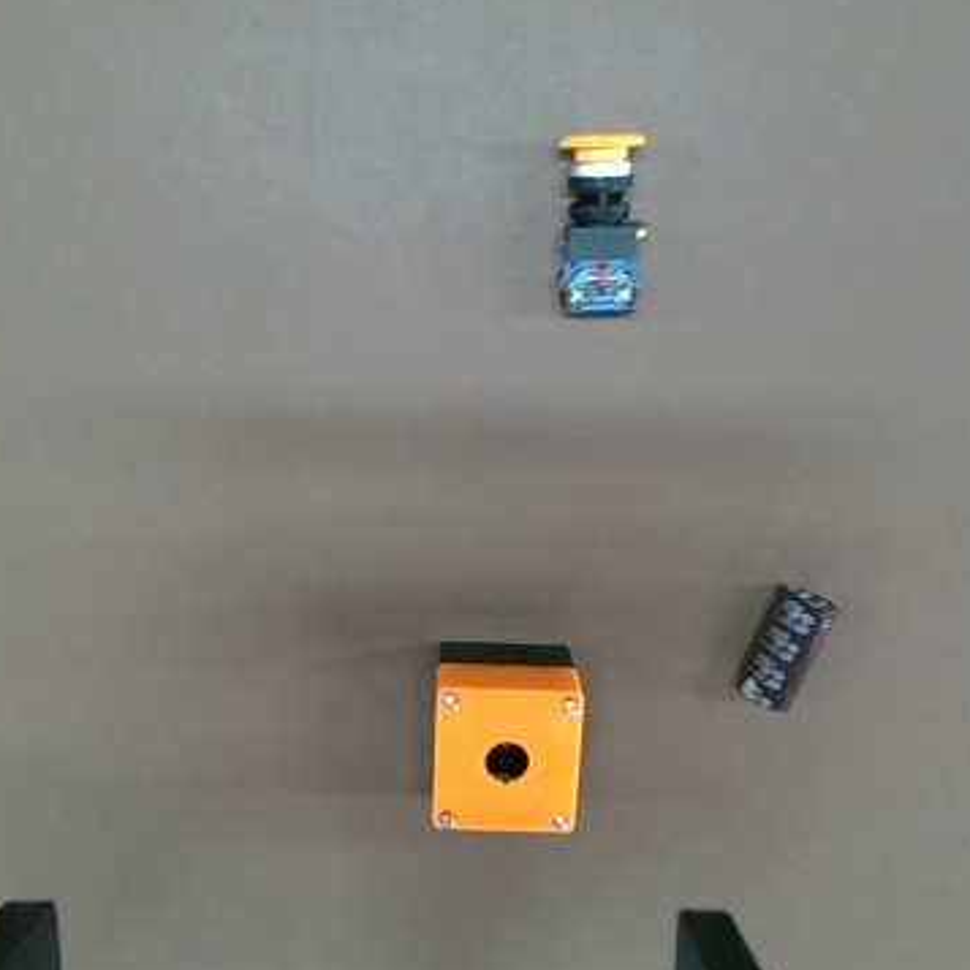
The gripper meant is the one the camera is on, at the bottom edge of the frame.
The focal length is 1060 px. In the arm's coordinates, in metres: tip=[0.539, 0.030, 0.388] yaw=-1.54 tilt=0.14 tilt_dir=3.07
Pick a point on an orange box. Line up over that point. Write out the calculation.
Orange box: at (509, 699)
Where the gripper would land: (428, 474)
Offset right in the picture ≈ 0.039 m
Offset up in the picture ≈ -0.100 m
Picture right, in the arm's axes = (cos(yaw), sin(yaw)) = (cos(-1.54), sin(-1.54)) = (0.031, -1.000)
Picture up, in the arm's axes = (-sin(yaw), cos(yaw)) = (1.000, 0.031)
Move = offset right × picture right + offset up × picture up = 0.039 × (0.031, -1.000) + (-0.100) × (1.000, 0.031) = (-0.099, -0.042) m
New position = tip + move = (0.539, 0.030) + (-0.099, -0.042) = (0.440, -0.012) m
Length of the move = √((-0.099)² + (-0.042)²) = 0.108 m
Lined up before the move (within 0.02 m)? 0.108 ≥ 0.02, so no
